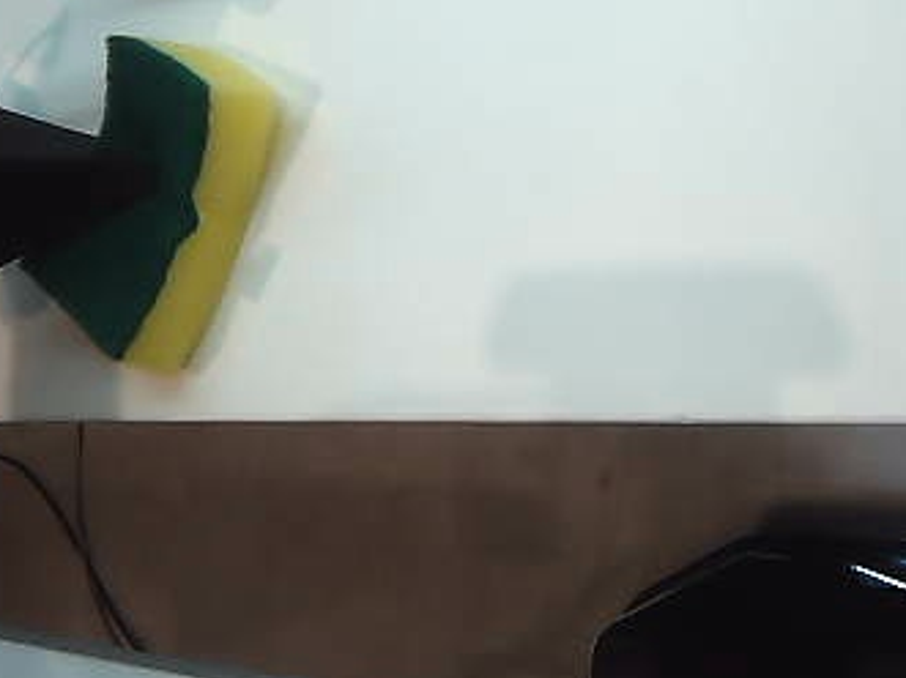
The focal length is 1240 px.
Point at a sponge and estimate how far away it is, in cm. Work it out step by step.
Pixel: (182, 209)
Edges: (99, 348), (213, 52)
Apparent size = sqrt((213 - 99)^2 + (348 - 52)^2) = 317 px
Real size ≈ 11.1 cm
Depth = focal length * real size / apparent size = 1240 * 11.1 / 317 = 43.4 cm
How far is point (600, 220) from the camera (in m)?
0.338
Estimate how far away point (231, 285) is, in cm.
42.4
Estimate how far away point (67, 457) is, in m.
1.599
